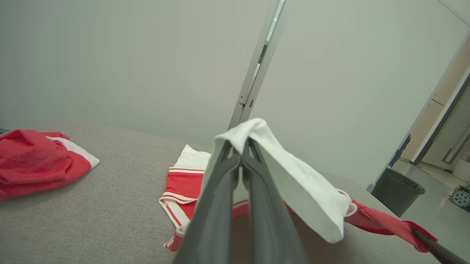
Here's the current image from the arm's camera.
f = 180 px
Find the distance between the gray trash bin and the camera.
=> Roughly 1.104 metres.
